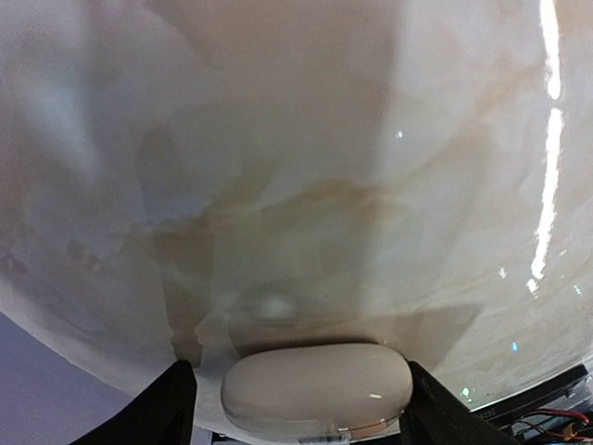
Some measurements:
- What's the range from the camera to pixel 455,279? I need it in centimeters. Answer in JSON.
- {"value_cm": 6.9}
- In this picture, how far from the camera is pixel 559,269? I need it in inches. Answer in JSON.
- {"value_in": 2.8}
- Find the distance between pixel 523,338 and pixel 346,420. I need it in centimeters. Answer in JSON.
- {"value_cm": 8.6}
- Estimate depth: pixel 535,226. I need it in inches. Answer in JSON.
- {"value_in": 2.3}
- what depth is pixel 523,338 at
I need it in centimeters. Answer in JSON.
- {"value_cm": 9.9}
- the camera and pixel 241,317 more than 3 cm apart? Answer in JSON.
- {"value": true}
